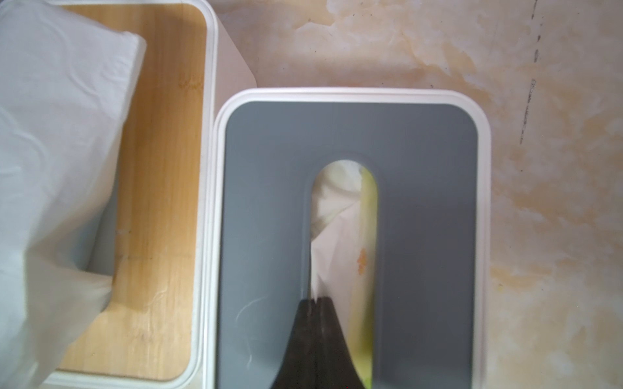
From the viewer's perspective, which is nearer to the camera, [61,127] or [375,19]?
[61,127]

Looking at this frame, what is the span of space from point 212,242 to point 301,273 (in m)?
0.04

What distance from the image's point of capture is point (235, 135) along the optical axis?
0.10 meters

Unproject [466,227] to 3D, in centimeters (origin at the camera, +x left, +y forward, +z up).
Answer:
(-6.5, 9.2, -1.3)

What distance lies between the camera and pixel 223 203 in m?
0.10

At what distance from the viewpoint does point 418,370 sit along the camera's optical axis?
9.1cm

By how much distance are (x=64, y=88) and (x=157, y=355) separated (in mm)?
107

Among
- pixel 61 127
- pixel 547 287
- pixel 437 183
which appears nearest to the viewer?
pixel 61 127

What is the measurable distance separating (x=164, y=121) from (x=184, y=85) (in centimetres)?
1.9

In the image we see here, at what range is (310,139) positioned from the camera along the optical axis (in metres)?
0.10

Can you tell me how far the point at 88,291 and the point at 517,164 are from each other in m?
0.25

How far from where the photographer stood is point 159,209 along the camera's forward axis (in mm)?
104

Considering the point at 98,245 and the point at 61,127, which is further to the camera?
the point at 98,245

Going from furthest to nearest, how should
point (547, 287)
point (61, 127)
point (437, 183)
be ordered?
1. point (547, 287)
2. point (437, 183)
3. point (61, 127)

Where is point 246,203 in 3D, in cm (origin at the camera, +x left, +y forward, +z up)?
(2.9, 9.8, -0.4)

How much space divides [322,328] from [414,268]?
4.6 cm

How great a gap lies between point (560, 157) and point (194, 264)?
23.3cm

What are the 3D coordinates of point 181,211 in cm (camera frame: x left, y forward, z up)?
(6.1, 10.3, -0.7)

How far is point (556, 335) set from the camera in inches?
5.73

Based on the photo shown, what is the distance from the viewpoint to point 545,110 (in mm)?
148

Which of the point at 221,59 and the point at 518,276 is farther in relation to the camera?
the point at 518,276

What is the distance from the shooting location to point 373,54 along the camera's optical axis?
0.16 meters

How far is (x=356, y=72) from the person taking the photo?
158 millimetres
